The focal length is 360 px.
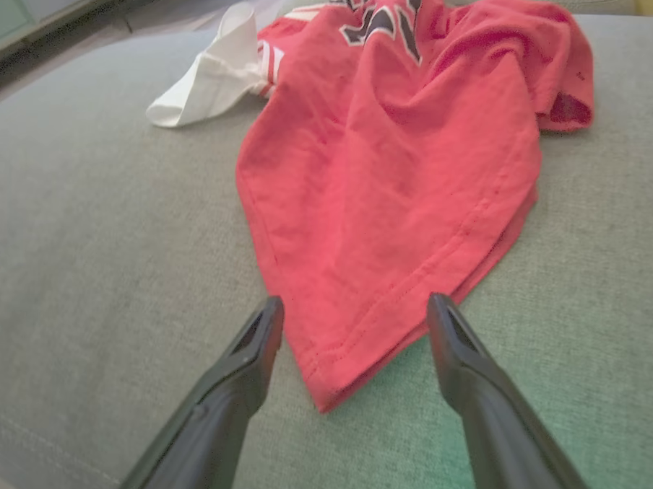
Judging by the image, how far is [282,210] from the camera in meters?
0.187

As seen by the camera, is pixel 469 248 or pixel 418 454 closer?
pixel 418 454

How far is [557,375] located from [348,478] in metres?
0.085

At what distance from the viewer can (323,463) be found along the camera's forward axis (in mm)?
125

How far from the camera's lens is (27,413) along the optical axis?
16.8 centimetres

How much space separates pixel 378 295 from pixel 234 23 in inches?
8.89

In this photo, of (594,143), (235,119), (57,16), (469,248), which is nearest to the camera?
(469,248)

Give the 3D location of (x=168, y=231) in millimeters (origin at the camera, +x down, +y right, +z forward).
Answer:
(-7, -89, 208)

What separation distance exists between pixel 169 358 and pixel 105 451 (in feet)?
0.149

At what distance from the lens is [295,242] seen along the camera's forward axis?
0.176m

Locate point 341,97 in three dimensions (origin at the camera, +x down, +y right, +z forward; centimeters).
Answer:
(-8.9, 0.9, 22.6)

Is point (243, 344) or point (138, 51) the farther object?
point (138, 51)

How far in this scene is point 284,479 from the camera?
0.412 feet

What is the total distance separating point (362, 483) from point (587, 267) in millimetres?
125

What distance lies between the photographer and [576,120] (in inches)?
7.62

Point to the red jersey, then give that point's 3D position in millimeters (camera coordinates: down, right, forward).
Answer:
(393, 169), at (-38, 34, 184)

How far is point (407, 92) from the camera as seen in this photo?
21.1 centimetres

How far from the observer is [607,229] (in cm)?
15.0
